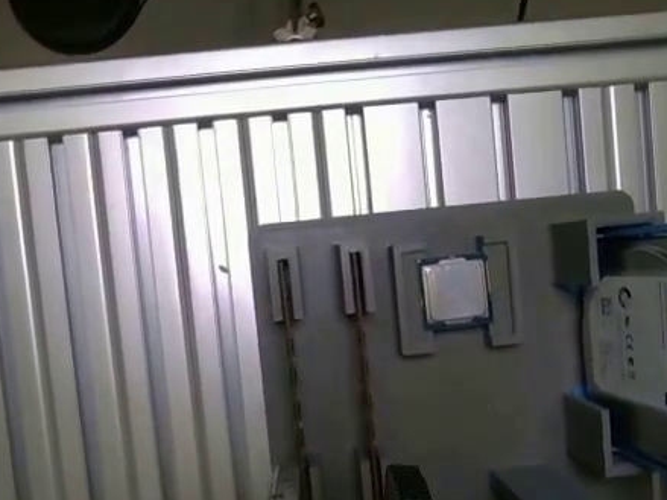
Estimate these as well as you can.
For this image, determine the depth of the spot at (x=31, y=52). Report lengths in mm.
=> 1079 millimetres
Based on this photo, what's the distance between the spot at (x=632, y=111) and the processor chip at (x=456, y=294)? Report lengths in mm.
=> 143 millimetres
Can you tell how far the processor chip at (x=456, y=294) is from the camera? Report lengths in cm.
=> 31.2 centimetres
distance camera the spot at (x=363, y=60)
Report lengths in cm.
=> 33.1 centimetres
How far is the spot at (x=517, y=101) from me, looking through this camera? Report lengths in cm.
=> 33.8 centimetres
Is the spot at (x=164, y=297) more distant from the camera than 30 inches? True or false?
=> false
